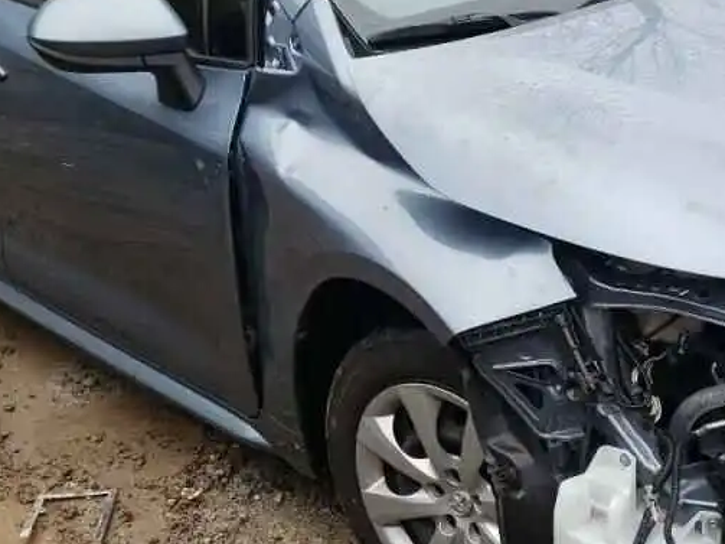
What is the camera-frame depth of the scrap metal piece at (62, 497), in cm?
373.6
